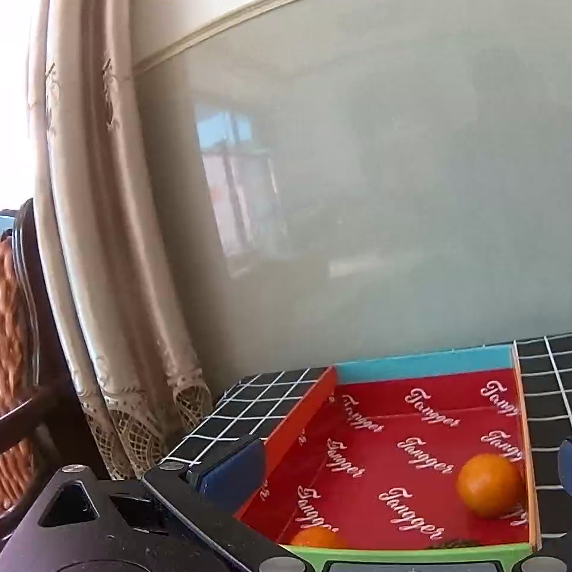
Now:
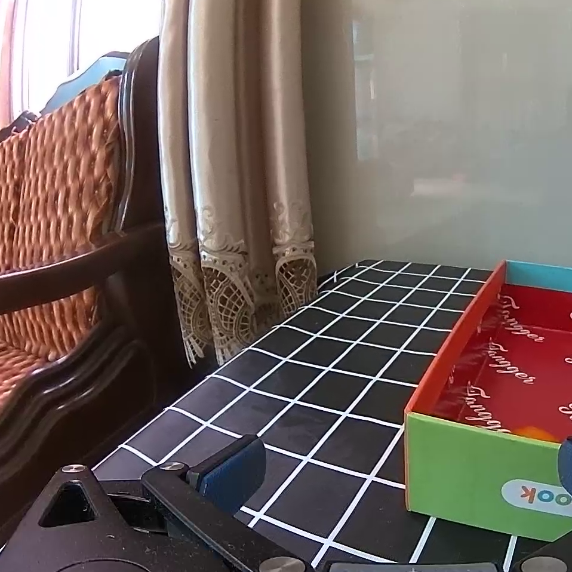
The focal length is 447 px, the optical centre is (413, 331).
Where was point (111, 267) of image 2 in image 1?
[35, 419]
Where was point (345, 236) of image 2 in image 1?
[229, 356]
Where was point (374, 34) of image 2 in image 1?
[213, 162]
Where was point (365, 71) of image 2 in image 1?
[212, 200]
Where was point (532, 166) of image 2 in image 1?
[373, 255]
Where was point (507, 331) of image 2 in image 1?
[350, 426]
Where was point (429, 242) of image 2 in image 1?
[300, 347]
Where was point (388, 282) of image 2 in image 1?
[261, 396]
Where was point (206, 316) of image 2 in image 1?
[123, 452]
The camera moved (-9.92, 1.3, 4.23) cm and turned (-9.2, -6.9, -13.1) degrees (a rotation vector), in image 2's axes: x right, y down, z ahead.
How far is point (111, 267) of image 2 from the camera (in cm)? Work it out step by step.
In image 1: (35, 419)
Lens distortion: too large to triangulate
Depth by eye: about 50.5 cm
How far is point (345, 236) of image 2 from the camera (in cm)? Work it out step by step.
In image 1: (229, 356)
Lens distortion: too large to triangulate
Depth by eye: about 64.6 cm
